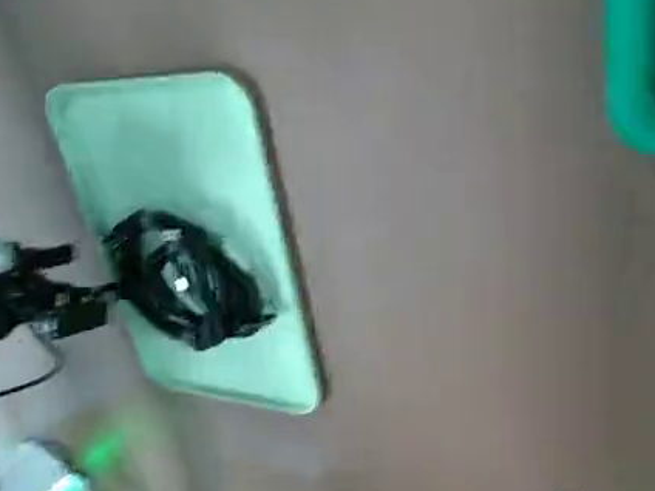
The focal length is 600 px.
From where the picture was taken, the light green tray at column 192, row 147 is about 58 centimetres away.
